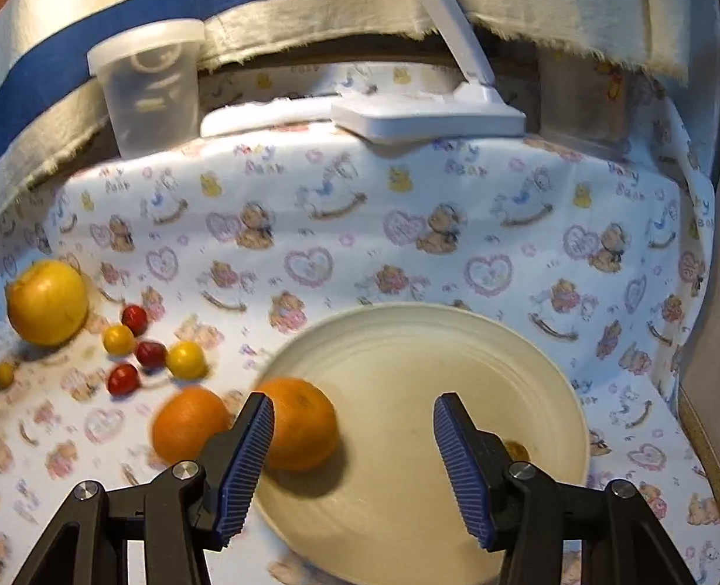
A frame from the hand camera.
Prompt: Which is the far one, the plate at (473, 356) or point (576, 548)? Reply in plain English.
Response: Between the plate at (473, 356) and point (576, 548), the object deeper in the scene is the plate at (473, 356).

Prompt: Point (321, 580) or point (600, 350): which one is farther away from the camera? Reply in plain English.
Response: Of point (321, 580) and point (600, 350), the more remote from the camera is point (600, 350).

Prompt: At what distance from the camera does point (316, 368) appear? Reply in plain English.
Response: The distance between the lens and point (316, 368) is 0.231 meters.

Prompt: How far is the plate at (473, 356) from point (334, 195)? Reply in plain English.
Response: The distance separating the plate at (473, 356) and point (334, 195) is roughly 0.142 meters.

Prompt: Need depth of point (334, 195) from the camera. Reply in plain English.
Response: The range from the camera to point (334, 195) is 0.229 meters.

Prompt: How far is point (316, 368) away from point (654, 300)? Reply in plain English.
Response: The straight-line distance between point (316, 368) and point (654, 300) is 0.281 meters.

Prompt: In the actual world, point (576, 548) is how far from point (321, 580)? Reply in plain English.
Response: Taking depth into account, point (576, 548) and point (321, 580) are 0.135 meters apart.

